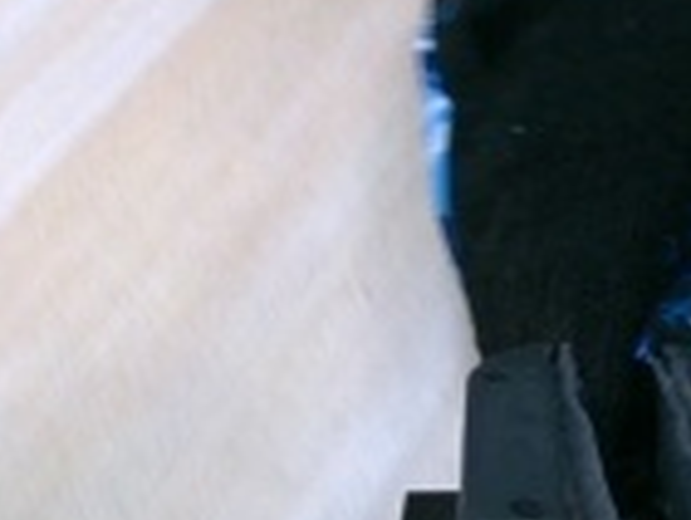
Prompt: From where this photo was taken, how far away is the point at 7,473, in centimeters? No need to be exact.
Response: I'd estimate 15 cm.

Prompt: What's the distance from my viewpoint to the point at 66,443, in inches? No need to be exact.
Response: The point at 66,443 sits about 6 in away.

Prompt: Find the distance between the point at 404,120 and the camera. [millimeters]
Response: 177 mm from the camera.

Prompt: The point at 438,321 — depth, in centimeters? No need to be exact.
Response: Estimated at 15 cm.

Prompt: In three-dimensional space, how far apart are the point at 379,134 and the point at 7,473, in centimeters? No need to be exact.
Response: About 8 cm.

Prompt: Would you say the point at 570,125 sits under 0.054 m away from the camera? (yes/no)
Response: No

